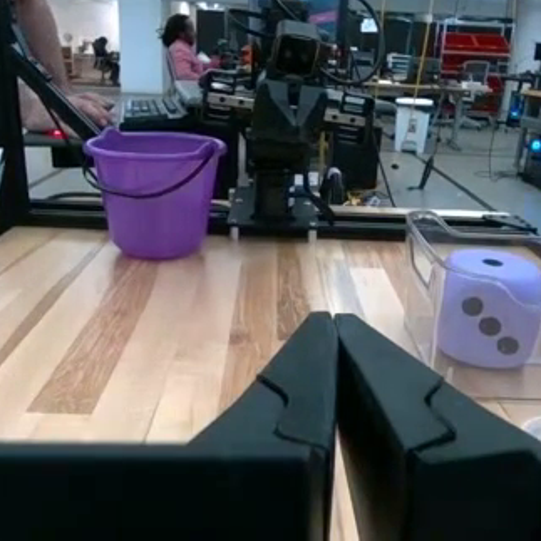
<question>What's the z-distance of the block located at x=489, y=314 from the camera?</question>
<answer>Estimated at 438 millimeters.</answer>
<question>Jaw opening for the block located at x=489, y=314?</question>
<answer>About 76 millimeters, judging by the image.</answer>
